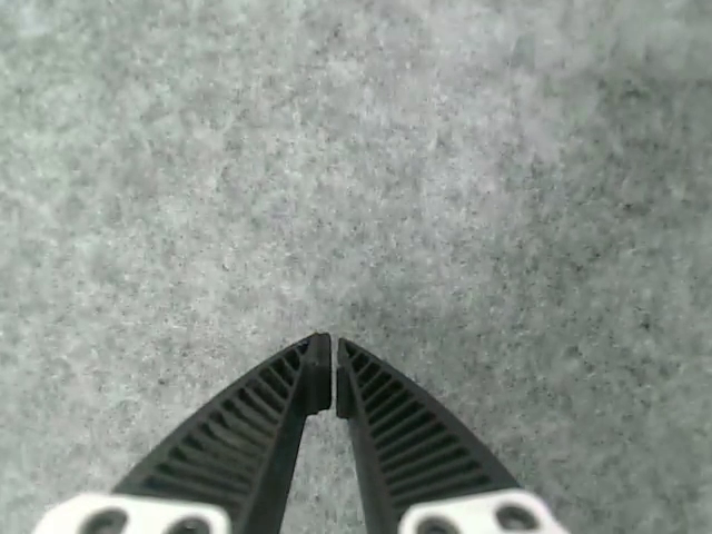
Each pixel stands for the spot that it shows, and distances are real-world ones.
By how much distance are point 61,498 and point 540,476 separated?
0.128m

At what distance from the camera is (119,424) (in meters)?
0.137

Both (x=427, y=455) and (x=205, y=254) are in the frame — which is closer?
(x=427, y=455)

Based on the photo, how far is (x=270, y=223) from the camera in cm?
14.1

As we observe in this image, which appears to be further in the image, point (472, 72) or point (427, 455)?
point (472, 72)

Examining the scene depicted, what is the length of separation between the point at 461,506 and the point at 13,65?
16.8cm

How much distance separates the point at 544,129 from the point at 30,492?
0.567 feet

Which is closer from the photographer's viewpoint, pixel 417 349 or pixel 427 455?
pixel 427 455

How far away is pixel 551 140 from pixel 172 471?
0.122 metres

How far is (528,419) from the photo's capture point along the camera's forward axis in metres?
0.133

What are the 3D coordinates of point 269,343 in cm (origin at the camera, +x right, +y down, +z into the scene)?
(-2.7, 2.1, 13.8)

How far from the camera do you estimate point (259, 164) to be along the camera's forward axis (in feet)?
0.467

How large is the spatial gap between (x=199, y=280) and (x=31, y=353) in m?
0.051

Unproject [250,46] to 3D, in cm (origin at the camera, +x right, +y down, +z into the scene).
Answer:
(-3.3, -6.4, 14.5)

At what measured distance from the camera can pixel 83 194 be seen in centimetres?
14.3

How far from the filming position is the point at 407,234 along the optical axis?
0.139 m

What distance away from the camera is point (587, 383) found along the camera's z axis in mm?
133

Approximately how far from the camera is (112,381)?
0.453 ft

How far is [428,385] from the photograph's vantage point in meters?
0.135

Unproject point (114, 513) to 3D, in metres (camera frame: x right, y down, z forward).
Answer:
(-0.036, 0.035, 0.071)

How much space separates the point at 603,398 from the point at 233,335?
10.1 cm
